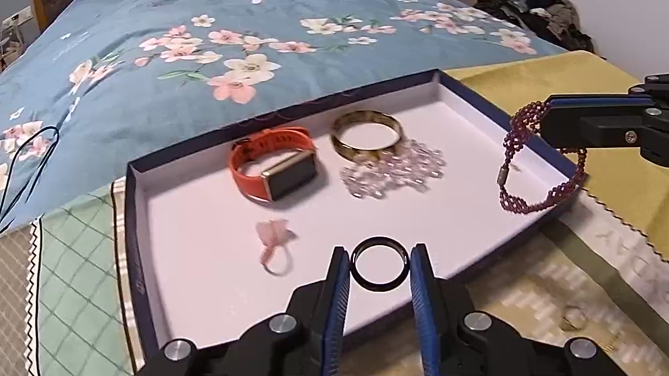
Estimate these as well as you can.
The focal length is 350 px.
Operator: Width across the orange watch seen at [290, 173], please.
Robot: 6.1 centimetres
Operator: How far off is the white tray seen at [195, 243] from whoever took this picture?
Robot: 20.5 centimetres
